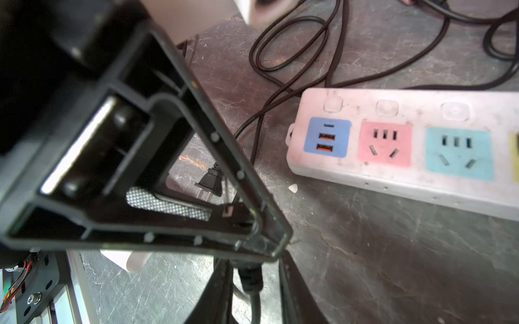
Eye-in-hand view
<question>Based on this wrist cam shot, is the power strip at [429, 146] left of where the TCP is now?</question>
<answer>No</answer>
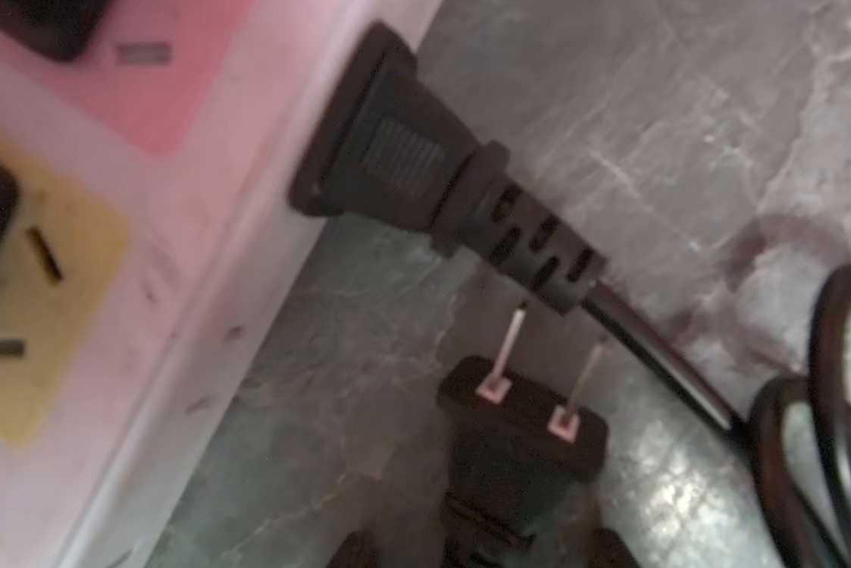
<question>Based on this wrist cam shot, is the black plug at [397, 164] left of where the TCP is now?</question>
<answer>Yes</answer>
